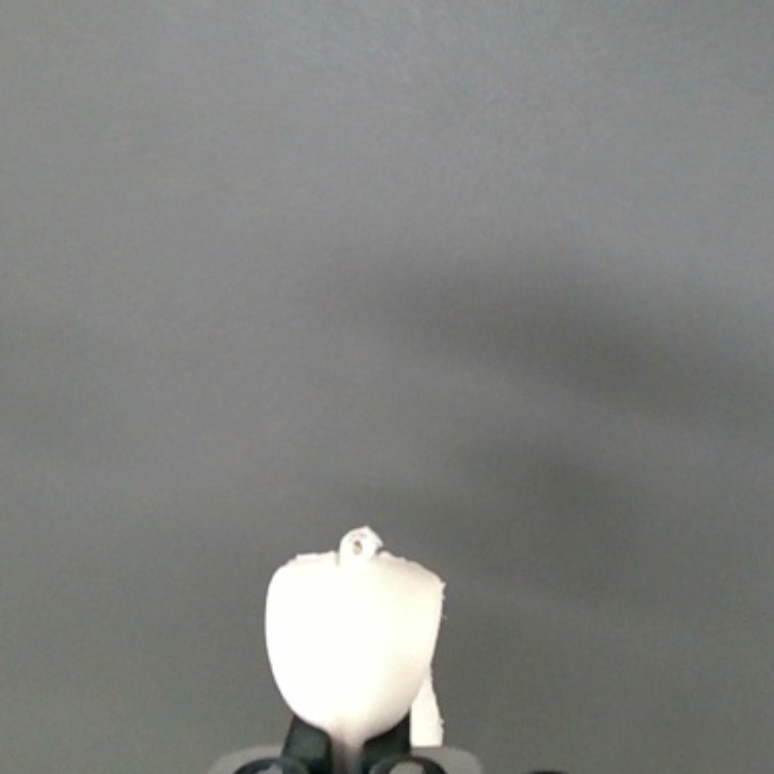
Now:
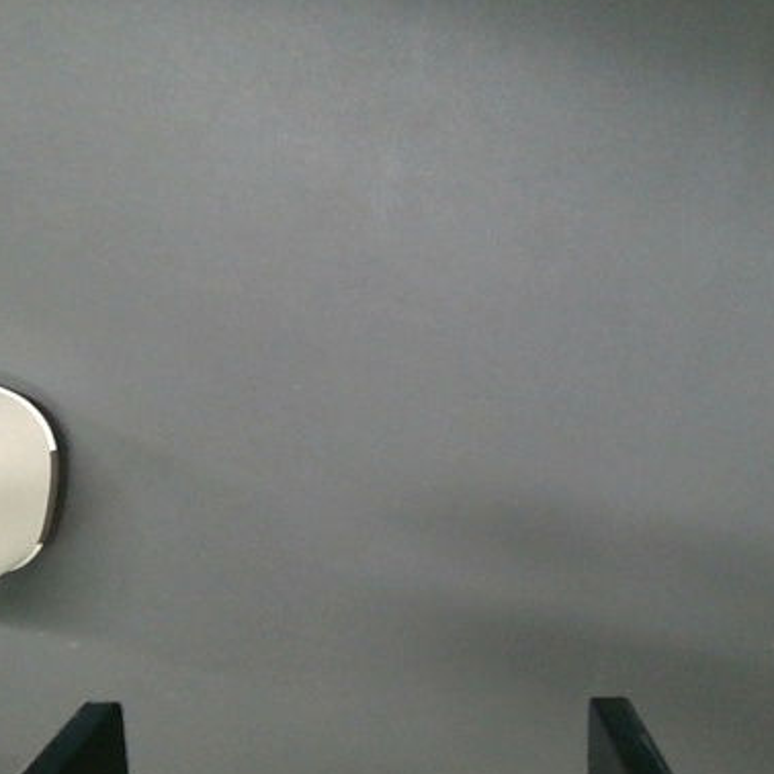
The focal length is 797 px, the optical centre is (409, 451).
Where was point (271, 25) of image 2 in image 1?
out of view
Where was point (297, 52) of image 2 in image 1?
out of view
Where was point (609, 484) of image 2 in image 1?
[525, 495]
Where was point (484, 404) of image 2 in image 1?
[339, 362]
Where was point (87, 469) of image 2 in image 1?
out of view
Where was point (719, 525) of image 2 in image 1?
[681, 562]
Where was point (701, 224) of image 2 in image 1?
[727, 85]
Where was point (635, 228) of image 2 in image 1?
[612, 83]
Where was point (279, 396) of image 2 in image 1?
[12, 324]
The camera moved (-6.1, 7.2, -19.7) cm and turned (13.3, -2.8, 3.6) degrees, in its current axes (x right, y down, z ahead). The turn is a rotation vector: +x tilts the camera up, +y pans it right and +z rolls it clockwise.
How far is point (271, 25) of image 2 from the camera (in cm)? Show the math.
Match in image 1: out of view, so can't triangulate
Depth by eye ≈ 49.0 cm
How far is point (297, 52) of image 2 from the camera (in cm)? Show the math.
Match in image 1: out of view, so can't triangulate
Depth by eye ≈ 49.2 cm
